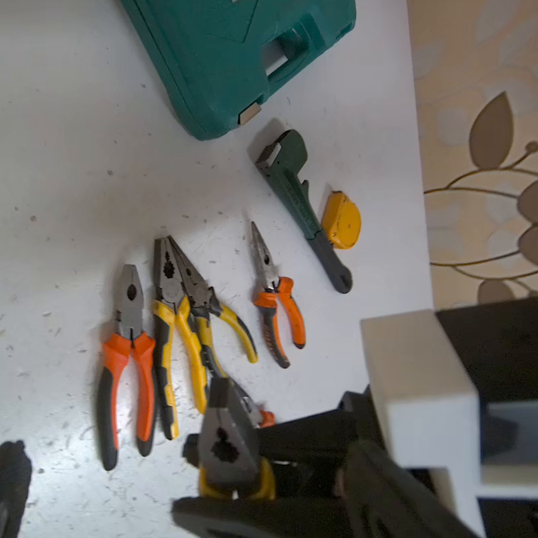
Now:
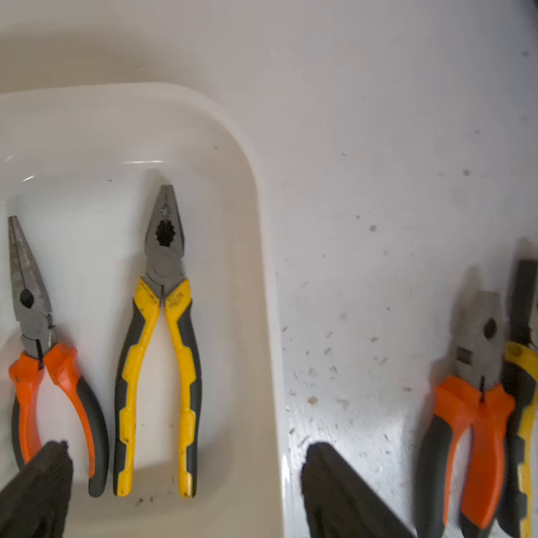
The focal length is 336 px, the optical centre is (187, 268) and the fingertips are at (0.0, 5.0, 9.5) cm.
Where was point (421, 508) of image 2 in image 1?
[102, 442]
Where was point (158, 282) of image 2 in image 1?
out of view
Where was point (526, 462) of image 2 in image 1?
[170, 383]
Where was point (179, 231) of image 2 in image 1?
out of view
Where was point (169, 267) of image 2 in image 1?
out of view
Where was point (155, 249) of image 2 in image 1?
out of view
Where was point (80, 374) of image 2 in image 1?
out of view
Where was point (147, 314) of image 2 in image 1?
out of view
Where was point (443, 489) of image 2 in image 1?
[111, 422]
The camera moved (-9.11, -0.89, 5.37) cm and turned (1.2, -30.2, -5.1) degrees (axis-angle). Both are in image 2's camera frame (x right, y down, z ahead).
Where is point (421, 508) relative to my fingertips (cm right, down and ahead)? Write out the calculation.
Match in image 1: (102, 442)
Lens distortion: small
Corrected for the turn = (102, 442) rotated by (-1.2, 30.2, 5.1) degrees = (267, 450)
Disparity in x = 267 - 421 = -154 px
Pixels from centre = 267 - 187 = 80 px
Depth = (focal length * move right - pixels from centre * move ahead) / disparity = (336 * (-9.11) - 80 * 5.37) / (-154) = (-3060.96 - 429.6) / (-154) = -3490.56 / (-154) = 22.7 cm
Right of the camera ≈ 15.9 cm
Down from the camera ≈ 15.2 cm
From the fingertips = (right, down, depth) - fingertips = (15.9, 15.2, 22.7) - (0.0, 5.0, 9.5) = (15.9, 10.2, 13.2) cm
Between the fingers? no
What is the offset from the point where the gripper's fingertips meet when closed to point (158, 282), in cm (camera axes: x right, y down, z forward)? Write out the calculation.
Match in image 1: out of view, so can't triangulate
Depth ≈ 19.7 cm
Right of the camera = (x - centre x) * depth / focal length = (158 - 187) * 19.7 / 336 = -1.7 cm
Down from the camera = (y - centre y) * depth / focal length = (282 - 268) * 19.7 / 336 = 0.8 cm
From the fingertips = (right, down, depth) - fingertips = (-1.7, 0.8, 19.7) - (0.0, 5.0, 9.5) = (-1.7, -4.2, 10.2) cm
Between the fingers? no
